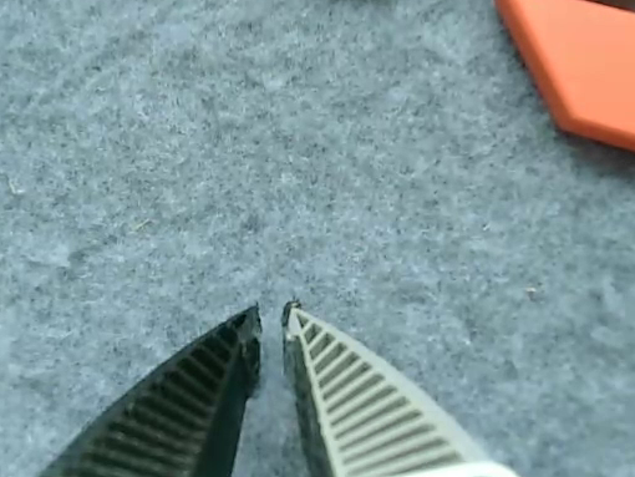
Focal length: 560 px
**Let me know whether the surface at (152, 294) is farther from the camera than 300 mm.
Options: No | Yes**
No

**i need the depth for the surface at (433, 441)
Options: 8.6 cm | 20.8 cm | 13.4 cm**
8.6 cm

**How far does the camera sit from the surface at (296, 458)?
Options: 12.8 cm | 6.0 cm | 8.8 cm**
12.8 cm

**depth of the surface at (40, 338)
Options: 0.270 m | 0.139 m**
0.139 m

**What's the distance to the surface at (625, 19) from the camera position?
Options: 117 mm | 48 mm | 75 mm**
117 mm

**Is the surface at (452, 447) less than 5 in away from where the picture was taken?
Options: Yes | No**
Yes

